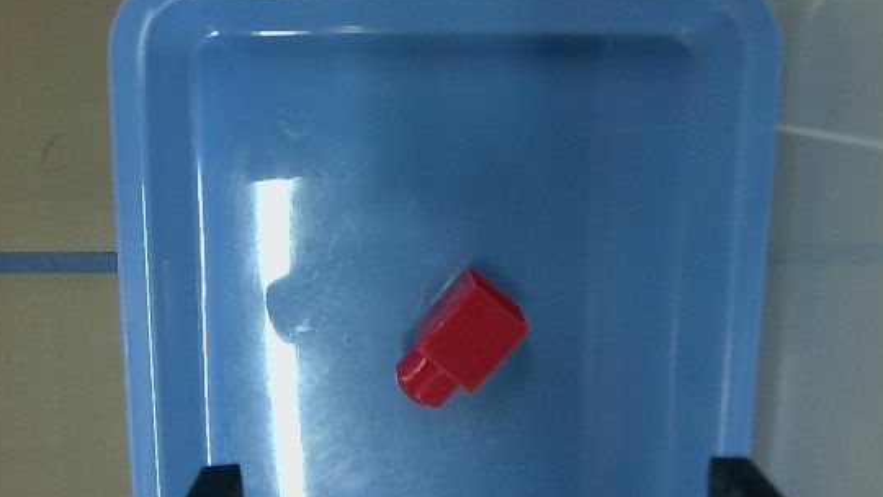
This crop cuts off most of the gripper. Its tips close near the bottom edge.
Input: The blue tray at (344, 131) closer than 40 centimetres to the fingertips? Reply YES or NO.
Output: YES
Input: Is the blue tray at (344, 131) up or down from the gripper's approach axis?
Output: up
